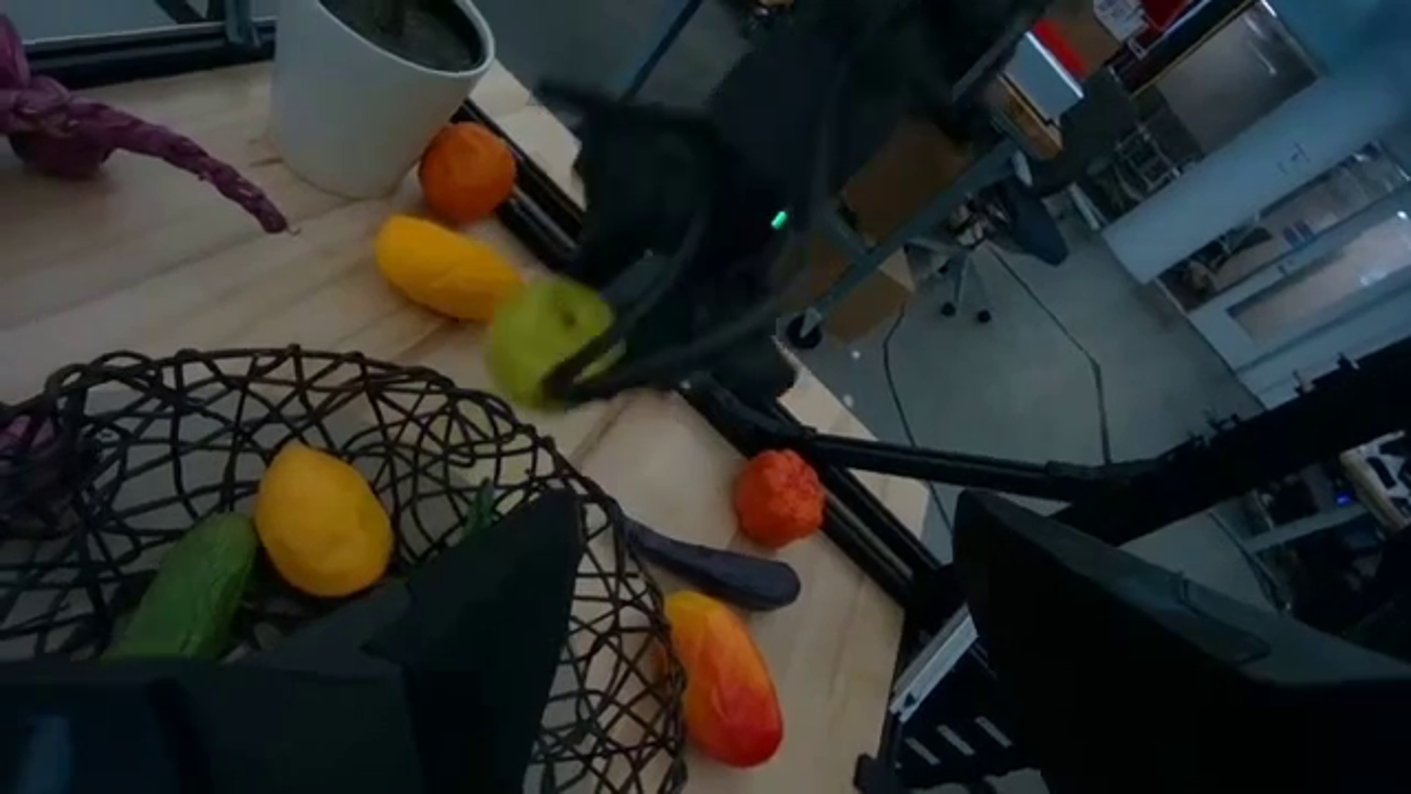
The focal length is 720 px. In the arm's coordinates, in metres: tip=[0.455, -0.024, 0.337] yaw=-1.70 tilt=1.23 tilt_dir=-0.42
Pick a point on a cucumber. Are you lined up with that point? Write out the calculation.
Cucumber: at (179, 627)
Going straight down, the gripper lands: below the picture
Offset right in the picture ≈ -0.066 m
Offset up in the picture ≈ 0.078 m
Picture right, in the arm's axes = (cos(yaw), sin(yaw)) = (cos(-1.70), sin(-1.70)) = (-0.129, -0.992)
Picture up, in the arm's axes = (-sin(yaw), cos(yaw)) = (0.992, -0.129)
Move = offset right × picture right + offset up × picture up = -0.066 × (-0.129, -0.992) + 0.078 × (0.992, -0.129) = (0.086, 0.055) m
Target = tip + move = (0.455, -0.024) + (0.086, 0.055) = (0.541, 0.031) m
Distance to move = √(0.086² + 0.055²) = 0.102 m
Lined up (within 0.02 m)? 0.102 ≥ 0.02, so no
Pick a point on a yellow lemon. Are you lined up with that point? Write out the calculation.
Yellow lemon: at (320, 517)
Going straight down, the gripper lands: below the picture
Offset right in the picture ≈ -0.035 m
Offset up in the picture ≈ 0.133 m
Picture right, in the arm's axes = (cos(yaw), sin(yaw)) = (cos(-1.70), sin(-1.70)) = (-0.129, -0.992)
Picture up, in the arm's axes = (-sin(yaw), cos(yaw)) = (0.992, -0.129)
Move = offset right × picture right + offset up × picture up = -0.035 × (-0.129, -0.992) + 0.133 × (0.992, -0.129) = (0.136, 0.018) m
Target = tip + move = (0.455, -0.024) + (0.136, 0.018) = (0.591, -0.006) m
Distance to move = √(0.136² + 0.018²) = 0.137 m
Lined up (within 0.02 m)? 0.137 ≥ 0.02, so no
